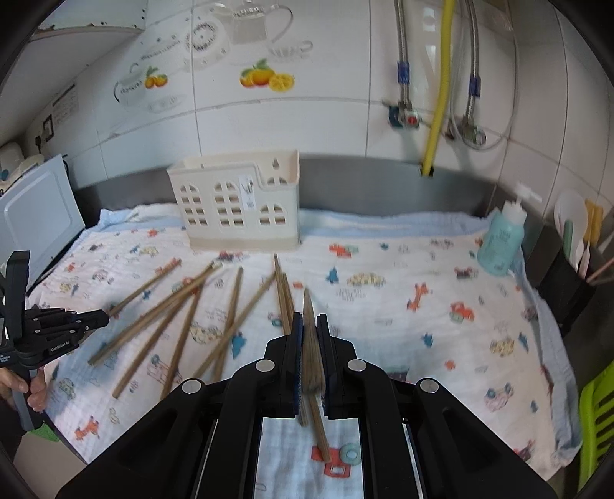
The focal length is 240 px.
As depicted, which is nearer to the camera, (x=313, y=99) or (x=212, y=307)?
(x=212, y=307)

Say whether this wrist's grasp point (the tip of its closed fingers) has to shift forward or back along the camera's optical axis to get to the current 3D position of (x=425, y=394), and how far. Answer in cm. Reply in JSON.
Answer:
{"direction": "back", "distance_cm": 7.4}

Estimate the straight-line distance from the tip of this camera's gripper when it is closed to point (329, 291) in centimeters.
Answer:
17.0

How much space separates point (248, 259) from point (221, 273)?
4.6 cm

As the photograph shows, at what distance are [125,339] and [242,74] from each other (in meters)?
0.46

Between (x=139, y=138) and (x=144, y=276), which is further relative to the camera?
(x=139, y=138)

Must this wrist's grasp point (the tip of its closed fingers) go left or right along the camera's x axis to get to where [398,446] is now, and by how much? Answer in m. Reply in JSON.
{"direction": "right", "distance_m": 0.020}

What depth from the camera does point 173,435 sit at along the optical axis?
40 millimetres

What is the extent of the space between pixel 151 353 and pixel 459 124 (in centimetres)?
58.8

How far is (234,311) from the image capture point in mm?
270

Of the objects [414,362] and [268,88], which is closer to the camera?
[414,362]

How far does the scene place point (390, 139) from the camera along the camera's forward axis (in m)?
0.38

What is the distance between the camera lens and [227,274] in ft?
1.06

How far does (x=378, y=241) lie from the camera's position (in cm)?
38.2

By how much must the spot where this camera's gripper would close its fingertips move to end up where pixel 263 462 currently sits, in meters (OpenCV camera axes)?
(-0.038, 0.132, 0.013)

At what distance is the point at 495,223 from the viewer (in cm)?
29.2

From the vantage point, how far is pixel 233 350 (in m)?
0.23

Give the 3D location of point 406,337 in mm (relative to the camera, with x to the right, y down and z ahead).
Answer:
(113, 85, 239)

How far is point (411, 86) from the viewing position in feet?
1.00

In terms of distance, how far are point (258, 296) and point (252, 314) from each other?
26mm

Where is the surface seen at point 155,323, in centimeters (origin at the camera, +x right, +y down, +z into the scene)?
(-19.3, 7.9, 25.1)

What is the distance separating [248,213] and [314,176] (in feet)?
0.52

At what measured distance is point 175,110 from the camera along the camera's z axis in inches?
13.96

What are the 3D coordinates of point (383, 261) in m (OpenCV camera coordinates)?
(0.114, 0.000, 0.340)

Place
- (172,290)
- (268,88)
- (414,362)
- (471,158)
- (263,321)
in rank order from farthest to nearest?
(471,158)
(268,88)
(172,290)
(263,321)
(414,362)

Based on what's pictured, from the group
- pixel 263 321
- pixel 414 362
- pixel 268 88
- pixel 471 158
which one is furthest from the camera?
pixel 471 158

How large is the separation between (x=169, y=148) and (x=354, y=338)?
50.9 cm
